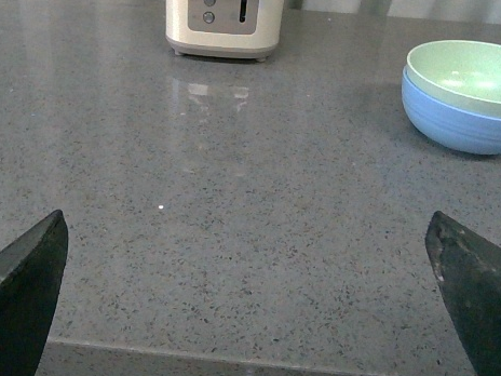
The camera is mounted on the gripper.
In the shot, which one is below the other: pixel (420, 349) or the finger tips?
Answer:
Pixel (420, 349)
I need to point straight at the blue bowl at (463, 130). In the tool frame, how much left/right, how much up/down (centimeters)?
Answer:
22.0 cm right, 11.3 cm down
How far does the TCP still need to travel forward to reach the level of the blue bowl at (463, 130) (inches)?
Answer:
About 9.8 in
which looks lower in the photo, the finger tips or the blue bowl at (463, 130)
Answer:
The finger tips
